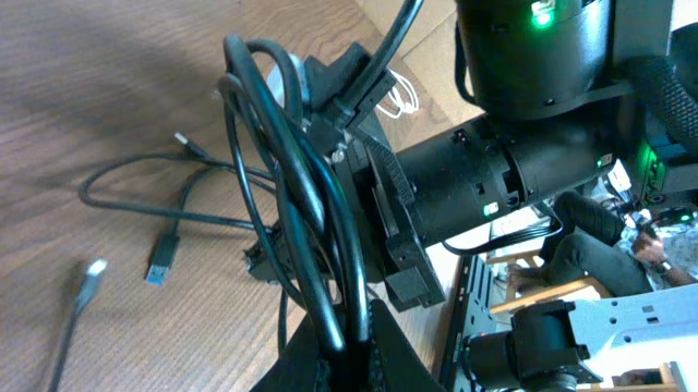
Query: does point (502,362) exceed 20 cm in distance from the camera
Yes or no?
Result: yes
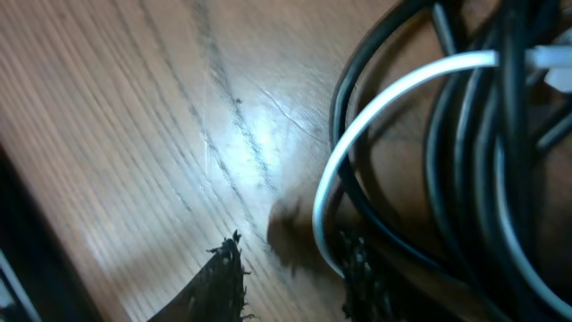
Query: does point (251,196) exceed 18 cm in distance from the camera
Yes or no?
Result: no
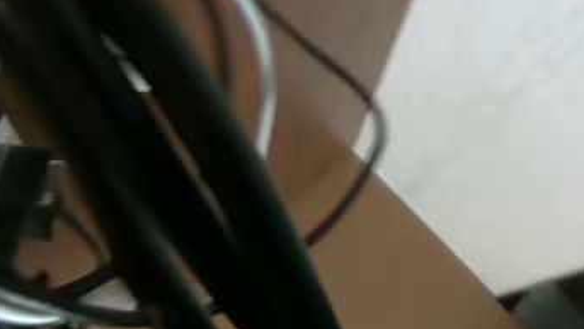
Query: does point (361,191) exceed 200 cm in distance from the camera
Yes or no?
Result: no
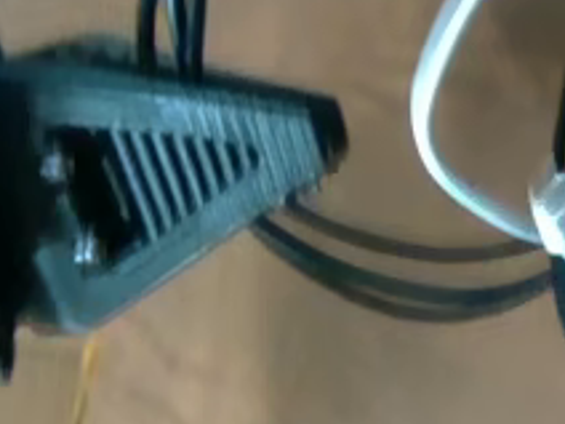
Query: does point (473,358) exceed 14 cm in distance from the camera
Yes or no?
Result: yes
